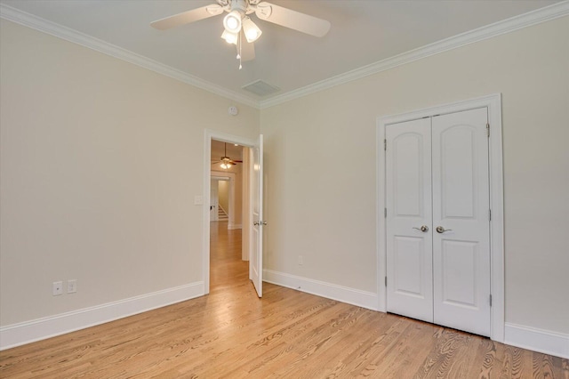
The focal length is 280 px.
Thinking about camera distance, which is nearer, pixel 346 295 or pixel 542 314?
pixel 542 314

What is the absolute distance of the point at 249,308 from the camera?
3234 millimetres

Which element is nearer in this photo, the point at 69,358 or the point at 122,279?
the point at 69,358

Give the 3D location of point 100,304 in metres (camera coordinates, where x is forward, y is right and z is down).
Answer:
(2.82, -1.85, 1.16)

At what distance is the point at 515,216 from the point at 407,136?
1.21 metres

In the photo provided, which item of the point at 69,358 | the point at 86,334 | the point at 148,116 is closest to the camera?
the point at 69,358

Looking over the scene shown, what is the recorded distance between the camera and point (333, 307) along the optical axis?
10.8 feet

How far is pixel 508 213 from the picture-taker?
97.2 inches

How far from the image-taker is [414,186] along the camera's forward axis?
9.76 feet

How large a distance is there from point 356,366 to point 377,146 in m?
2.21

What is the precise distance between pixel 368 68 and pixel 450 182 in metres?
1.59

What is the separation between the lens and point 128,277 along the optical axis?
9.97 ft

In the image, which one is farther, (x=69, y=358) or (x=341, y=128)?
(x=341, y=128)

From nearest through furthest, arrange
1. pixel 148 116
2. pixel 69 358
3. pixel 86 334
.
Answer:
pixel 69 358, pixel 86 334, pixel 148 116

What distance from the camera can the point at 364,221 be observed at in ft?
10.9

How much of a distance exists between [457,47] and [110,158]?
12.1ft

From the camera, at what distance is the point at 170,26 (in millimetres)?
2018

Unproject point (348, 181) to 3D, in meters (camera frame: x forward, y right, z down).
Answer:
(3.48, 0.80, -0.10)

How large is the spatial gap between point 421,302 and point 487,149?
163cm

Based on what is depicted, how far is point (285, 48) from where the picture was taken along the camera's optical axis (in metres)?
2.94

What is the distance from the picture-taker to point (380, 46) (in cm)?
289

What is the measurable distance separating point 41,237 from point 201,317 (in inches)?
65.5

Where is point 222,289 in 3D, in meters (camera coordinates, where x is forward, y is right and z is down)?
(3.89, -0.86, 1.39)
